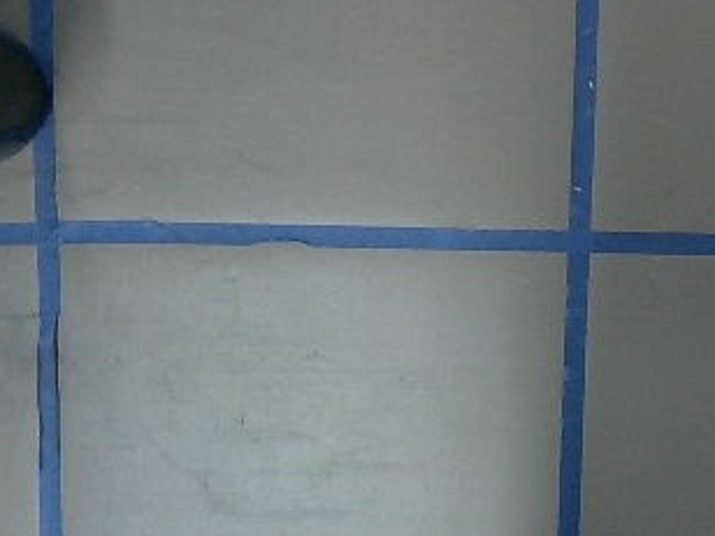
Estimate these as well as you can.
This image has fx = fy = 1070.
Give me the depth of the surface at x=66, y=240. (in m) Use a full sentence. The distance between the lens and the surface at x=66, y=240 is 0.504 m.
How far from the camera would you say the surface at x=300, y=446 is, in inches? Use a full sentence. The camera sees the surface at x=300, y=446 at a depth of 19.5 in.
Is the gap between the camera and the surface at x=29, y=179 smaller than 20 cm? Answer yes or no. No
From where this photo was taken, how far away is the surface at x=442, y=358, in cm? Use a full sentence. Measured from the camera, the surface at x=442, y=358 is 48.6 cm away.
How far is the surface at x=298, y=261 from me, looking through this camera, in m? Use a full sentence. In camera coordinates, the surface at x=298, y=261 has a depth of 0.491 m.
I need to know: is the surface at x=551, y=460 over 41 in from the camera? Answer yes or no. No
